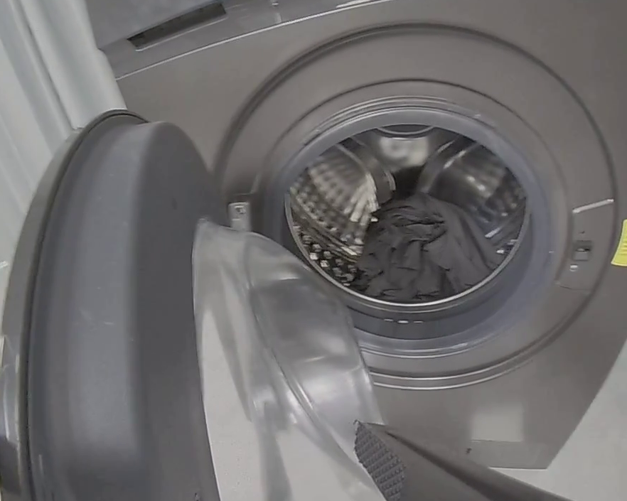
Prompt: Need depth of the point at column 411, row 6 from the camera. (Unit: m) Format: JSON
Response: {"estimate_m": 0.281}

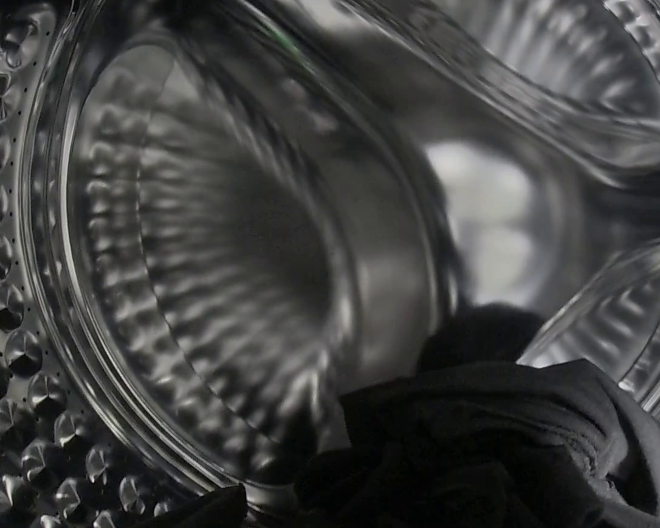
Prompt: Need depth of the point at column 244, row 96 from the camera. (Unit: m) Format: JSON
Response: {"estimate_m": 0.144}

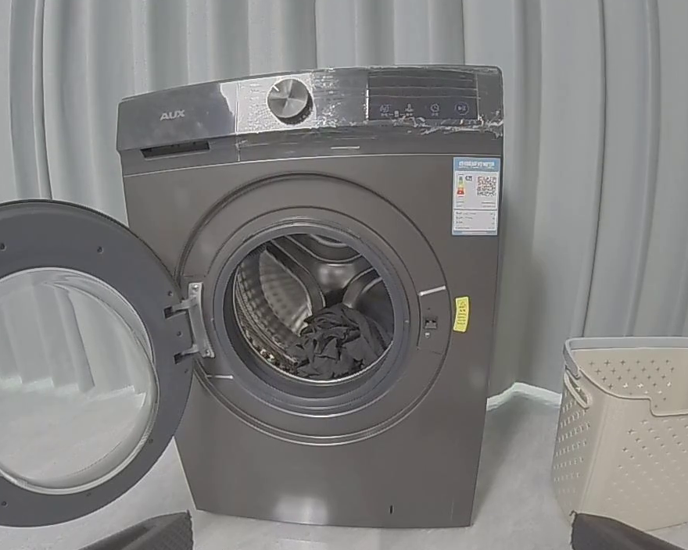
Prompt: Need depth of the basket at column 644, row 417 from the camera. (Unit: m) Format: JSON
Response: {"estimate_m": 0.560}

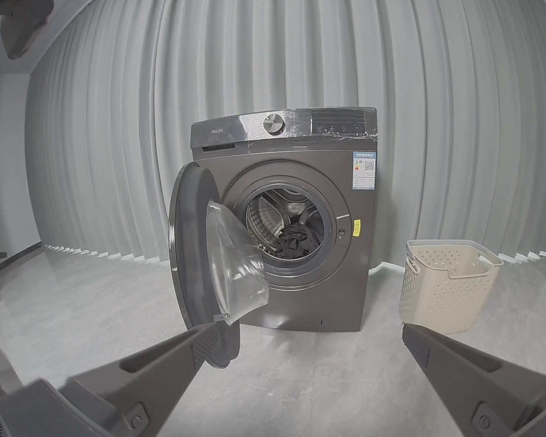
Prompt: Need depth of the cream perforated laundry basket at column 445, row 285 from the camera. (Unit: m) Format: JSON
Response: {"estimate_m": 0.503}

